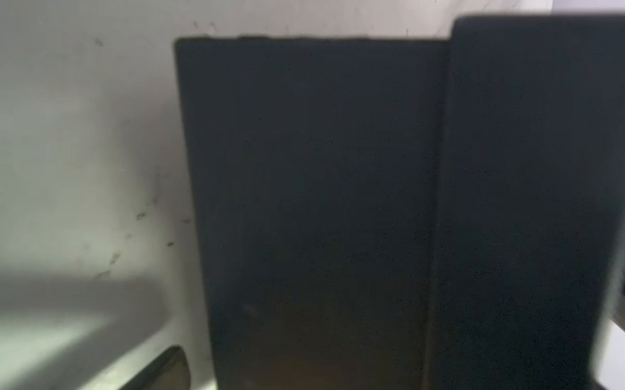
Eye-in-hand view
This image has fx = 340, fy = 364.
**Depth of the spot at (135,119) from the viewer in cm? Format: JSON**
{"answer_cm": 9.7}

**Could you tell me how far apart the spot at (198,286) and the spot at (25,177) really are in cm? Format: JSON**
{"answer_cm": 5.4}

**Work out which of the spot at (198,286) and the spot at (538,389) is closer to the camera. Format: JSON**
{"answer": "spot at (538,389)"}

